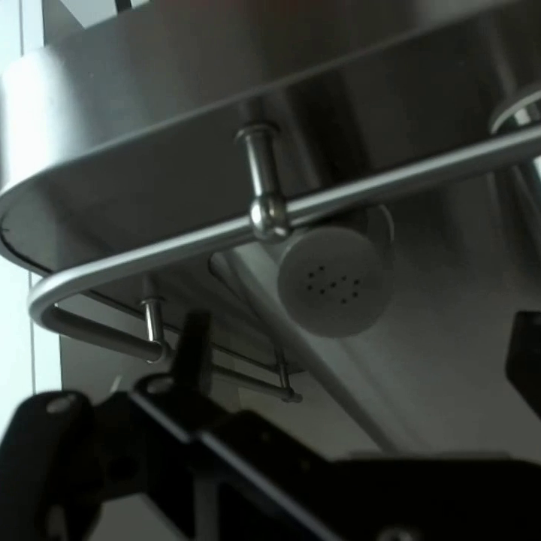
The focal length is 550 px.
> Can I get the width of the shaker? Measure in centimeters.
3.5 centimeters
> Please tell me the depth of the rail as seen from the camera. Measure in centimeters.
15.3 centimeters
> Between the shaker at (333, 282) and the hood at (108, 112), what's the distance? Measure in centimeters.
8.9 centimeters
